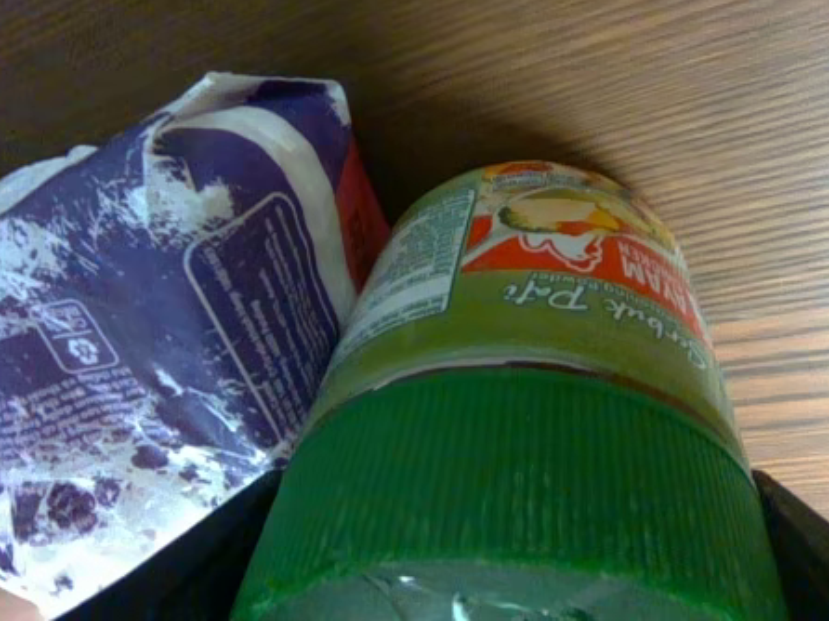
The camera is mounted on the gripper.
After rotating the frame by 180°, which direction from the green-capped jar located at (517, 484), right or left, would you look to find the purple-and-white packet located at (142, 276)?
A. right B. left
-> A. right
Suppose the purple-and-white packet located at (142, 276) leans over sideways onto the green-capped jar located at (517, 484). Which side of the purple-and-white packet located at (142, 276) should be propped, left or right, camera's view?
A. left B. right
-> B. right
